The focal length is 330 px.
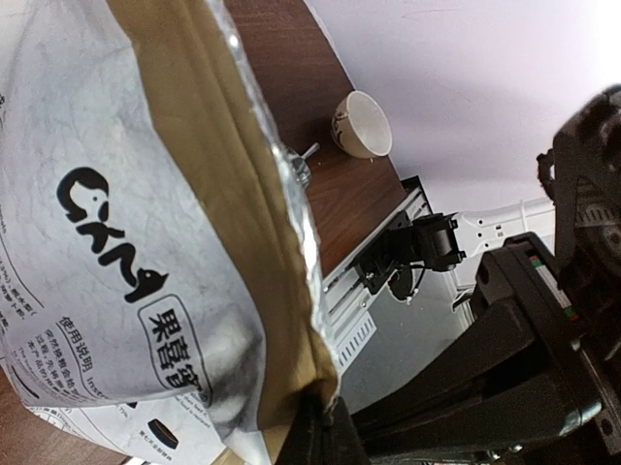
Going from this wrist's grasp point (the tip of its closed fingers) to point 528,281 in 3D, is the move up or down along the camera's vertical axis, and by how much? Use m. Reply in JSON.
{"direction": "up", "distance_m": 0.039}

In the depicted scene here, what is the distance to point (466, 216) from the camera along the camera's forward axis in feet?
1.442

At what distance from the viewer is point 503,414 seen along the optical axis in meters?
0.075

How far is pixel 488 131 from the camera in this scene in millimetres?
566

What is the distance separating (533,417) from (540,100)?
2.044 feet

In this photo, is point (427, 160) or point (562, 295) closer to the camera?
point (562, 295)

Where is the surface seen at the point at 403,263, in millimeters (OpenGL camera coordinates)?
(143, -38, -545)

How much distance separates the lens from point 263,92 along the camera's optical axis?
1.449 feet

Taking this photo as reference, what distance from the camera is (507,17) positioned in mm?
428

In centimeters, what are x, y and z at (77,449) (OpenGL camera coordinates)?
(-22.4, -19.1, -20.2)

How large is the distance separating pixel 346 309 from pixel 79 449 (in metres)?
0.391

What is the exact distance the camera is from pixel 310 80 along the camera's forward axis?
519 mm

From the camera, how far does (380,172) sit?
61.5 cm

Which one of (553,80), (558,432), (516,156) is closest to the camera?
(558,432)

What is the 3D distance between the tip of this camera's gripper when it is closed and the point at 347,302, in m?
0.392

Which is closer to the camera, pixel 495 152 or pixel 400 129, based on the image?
pixel 495 152

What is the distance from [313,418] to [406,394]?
1.29 inches

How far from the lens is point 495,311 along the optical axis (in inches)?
3.76

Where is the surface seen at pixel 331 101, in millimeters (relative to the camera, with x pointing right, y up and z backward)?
(22, 253, -550)

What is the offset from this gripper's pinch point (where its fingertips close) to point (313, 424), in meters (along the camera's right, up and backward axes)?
(-0.002, 0.006, 0.018)

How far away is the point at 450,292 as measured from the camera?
732 mm

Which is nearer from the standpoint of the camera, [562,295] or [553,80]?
[562,295]

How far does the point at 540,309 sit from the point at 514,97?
58.7cm

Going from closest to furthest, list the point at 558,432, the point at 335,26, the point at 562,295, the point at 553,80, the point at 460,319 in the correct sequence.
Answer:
1. the point at 558,432
2. the point at 562,295
3. the point at 553,80
4. the point at 335,26
5. the point at 460,319

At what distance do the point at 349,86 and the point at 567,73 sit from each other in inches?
16.85

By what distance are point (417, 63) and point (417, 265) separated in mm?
404

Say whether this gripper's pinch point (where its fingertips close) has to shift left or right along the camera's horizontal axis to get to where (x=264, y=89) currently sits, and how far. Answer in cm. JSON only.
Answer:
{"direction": "left", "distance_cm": 8.2}
